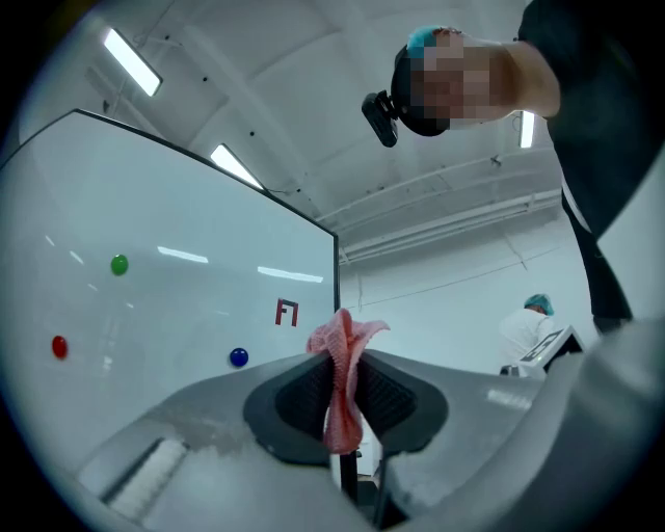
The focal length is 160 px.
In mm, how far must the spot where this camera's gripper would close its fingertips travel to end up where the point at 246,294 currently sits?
226

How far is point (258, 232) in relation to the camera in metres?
0.333

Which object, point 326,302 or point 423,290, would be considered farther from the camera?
point 423,290

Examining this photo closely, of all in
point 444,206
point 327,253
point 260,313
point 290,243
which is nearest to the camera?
point 260,313

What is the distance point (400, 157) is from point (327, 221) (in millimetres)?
1590

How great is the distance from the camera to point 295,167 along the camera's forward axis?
2009 millimetres

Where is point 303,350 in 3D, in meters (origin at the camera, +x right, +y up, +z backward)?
(-0.063, -0.161, -0.288)

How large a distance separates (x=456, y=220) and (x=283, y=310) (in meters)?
2.144

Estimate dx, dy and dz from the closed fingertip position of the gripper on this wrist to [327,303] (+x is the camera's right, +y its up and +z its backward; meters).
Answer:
(-0.028, -0.033, -0.278)

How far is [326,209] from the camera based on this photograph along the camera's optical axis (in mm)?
2601

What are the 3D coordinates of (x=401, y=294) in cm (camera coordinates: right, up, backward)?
(88.6, -33.6, -201.3)

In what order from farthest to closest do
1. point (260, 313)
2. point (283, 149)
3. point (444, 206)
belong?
point (444, 206)
point (283, 149)
point (260, 313)

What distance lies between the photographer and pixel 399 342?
1.715 meters

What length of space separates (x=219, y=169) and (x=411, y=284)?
2214 mm

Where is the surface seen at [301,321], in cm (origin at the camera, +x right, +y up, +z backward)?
(-7.1, -10.9, -31.6)

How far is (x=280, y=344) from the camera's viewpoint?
0.859 ft

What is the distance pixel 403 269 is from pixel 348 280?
89.2cm

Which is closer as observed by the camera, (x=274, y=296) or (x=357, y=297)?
(x=274, y=296)

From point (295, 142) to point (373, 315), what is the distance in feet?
8.498

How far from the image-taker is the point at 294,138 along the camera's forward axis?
5.594 ft

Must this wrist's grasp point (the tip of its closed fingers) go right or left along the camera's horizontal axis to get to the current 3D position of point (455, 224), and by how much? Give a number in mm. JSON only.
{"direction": "right", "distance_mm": 1499}

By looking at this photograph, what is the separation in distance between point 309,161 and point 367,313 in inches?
91.63

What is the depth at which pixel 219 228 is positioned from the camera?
0.270 m

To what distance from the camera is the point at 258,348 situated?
232mm

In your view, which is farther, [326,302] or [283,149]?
[283,149]

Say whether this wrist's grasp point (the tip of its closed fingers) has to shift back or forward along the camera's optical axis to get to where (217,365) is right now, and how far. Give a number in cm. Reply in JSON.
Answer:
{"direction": "forward", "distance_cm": 6.7}

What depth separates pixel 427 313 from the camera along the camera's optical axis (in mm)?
1717
